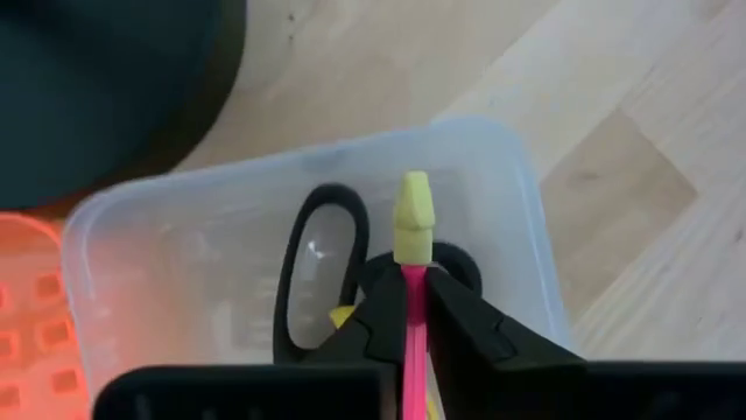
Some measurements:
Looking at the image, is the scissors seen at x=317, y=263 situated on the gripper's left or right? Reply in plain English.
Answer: I'd say left.
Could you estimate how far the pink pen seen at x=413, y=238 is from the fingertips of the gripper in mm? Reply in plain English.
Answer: Around 20 millimeters, I'd say.
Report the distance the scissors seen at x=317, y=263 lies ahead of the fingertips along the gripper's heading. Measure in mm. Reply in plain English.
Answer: The scissors seen at x=317, y=263: 21 millimeters.
